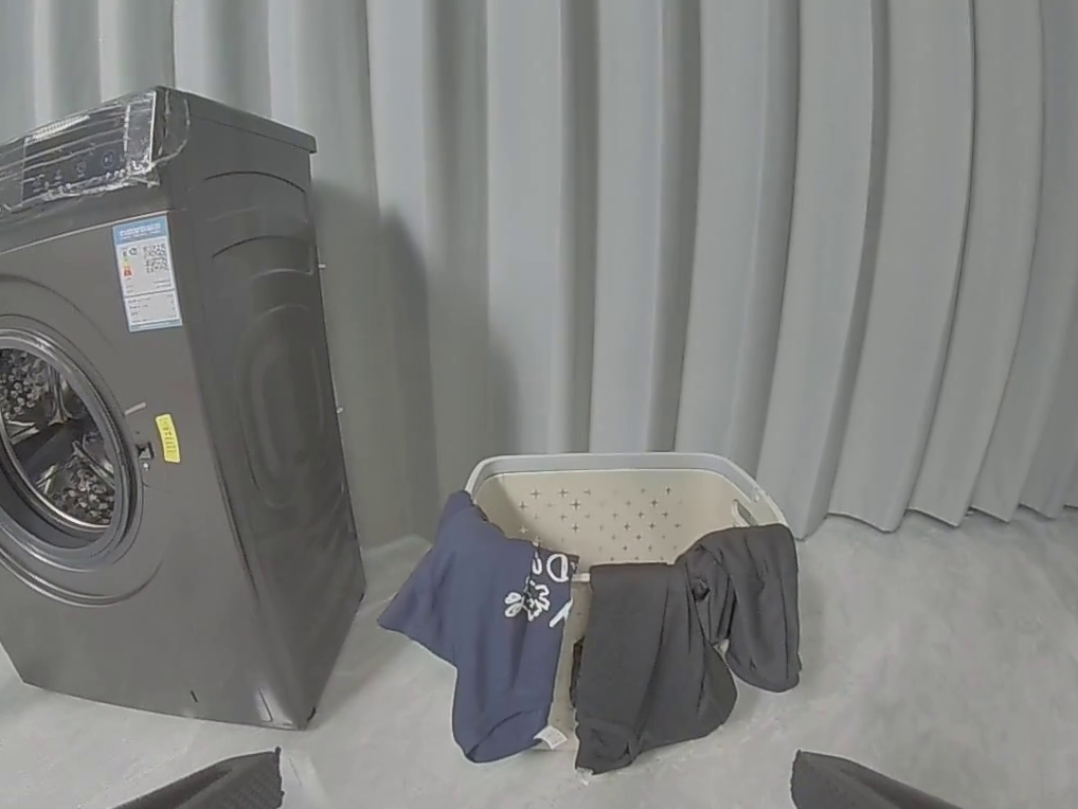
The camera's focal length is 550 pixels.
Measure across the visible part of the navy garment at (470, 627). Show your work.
True span ≈ 20.2 cm
Endpoints: (401, 588), (555, 676)
Apparent span = √((555 − 401)² + (676 − 588)²) = 177 px
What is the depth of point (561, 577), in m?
0.564
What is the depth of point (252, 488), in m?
0.631
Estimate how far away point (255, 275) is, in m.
0.623
